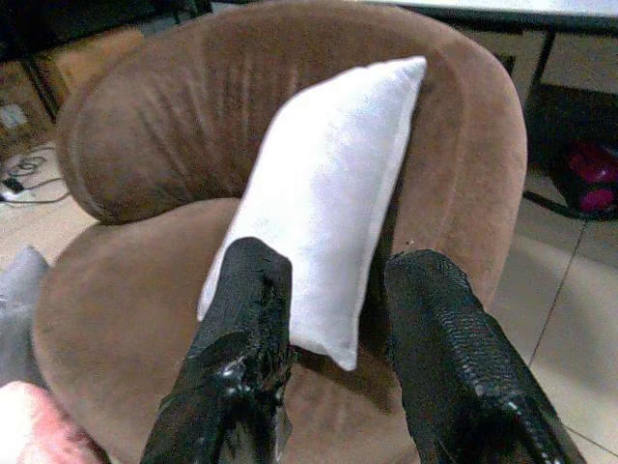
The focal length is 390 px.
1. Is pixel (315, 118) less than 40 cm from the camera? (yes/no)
no
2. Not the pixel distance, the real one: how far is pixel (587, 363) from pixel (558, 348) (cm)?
6.1
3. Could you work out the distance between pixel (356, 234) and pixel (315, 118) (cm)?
17.4
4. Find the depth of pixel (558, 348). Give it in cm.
94.1
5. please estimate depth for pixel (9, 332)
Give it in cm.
68.2
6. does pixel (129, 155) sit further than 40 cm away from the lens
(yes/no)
yes
